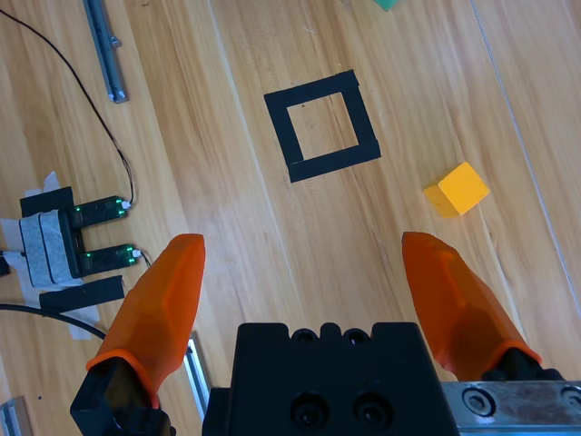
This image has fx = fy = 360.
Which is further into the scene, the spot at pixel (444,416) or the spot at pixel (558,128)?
Between the spot at pixel (444,416) and the spot at pixel (558,128), the more distant from the lens is the spot at pixel (558,128).
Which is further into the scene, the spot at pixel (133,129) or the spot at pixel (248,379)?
Between the spot at pixel (133,129) and the spot at pixel (248,379), the more distant from the lens is the spot at pixel (133,129).
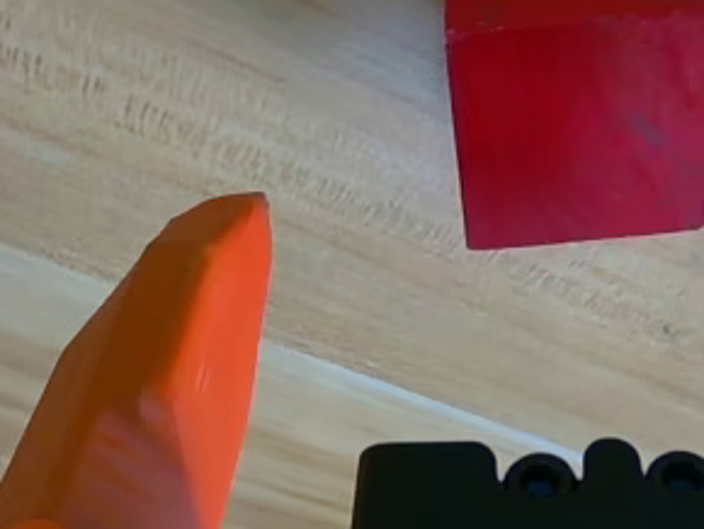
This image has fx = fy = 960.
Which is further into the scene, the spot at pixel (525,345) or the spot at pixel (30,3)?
Between the spot at pixel (525,345) and the spot at pixel (30,3), the more distant from the lens is the spot at pixel (525,345).
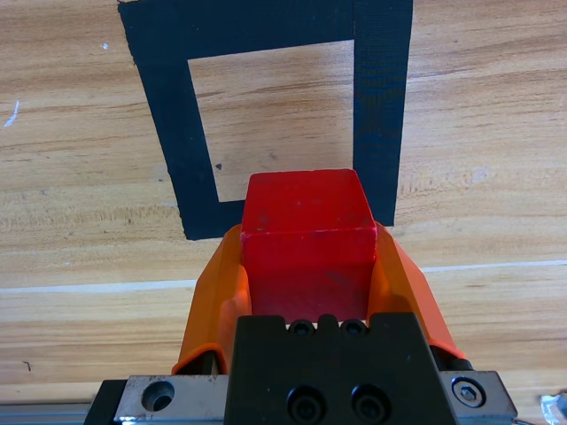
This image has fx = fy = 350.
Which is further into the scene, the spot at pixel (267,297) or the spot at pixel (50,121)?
Between the spot at pixel (267,297) and the spot at pixel (50,121), the more distant from the lens is the spot at pixel (50,121).
